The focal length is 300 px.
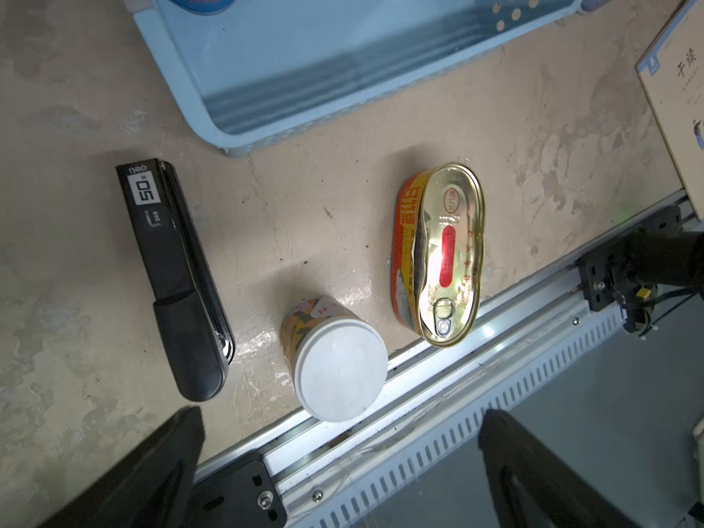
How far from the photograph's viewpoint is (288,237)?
243 mm

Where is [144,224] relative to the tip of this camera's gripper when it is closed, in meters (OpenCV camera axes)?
(-0.122, -0.070, 0.077)

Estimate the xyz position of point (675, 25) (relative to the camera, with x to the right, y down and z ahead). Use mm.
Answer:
(422, -291, 387)

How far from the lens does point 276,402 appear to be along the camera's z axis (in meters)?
0.255

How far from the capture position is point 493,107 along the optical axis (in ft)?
0.989

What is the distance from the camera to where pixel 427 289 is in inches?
9.78

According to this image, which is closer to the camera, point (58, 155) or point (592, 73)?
point (58, 155)

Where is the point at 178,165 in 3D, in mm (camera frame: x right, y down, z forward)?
(-126, -67, 209)

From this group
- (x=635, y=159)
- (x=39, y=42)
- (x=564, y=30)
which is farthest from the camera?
(x=635, y=159)

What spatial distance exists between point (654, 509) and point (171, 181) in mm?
778

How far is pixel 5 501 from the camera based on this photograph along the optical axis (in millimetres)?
196

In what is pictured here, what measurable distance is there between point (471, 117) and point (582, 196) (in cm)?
18.6

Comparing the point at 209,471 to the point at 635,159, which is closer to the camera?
the point at 209,471

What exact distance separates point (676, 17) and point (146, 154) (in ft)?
2.091

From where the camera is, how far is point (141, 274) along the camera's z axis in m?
0.209

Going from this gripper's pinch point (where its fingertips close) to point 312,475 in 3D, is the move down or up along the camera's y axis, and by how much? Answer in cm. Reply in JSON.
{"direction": "down", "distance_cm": 13.2}

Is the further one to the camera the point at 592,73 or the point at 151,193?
the point at 592,73

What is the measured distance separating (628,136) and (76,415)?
62.6 centimetres

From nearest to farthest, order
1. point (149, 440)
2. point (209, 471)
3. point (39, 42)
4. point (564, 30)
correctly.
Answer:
point (149, 440), point (39, 42), point (209, 471), point (564, 30)

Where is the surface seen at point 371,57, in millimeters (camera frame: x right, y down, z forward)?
(16, -166, 249)

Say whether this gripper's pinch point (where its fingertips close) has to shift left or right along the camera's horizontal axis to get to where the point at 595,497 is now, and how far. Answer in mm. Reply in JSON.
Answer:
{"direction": "right", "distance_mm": 52}

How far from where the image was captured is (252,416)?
249 millimetres

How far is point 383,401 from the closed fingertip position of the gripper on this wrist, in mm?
213

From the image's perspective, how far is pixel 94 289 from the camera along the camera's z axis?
0.200 m

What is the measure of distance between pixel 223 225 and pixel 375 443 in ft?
0.779

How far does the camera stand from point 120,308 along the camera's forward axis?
0.678 ft

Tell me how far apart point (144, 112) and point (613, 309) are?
549 millimetres
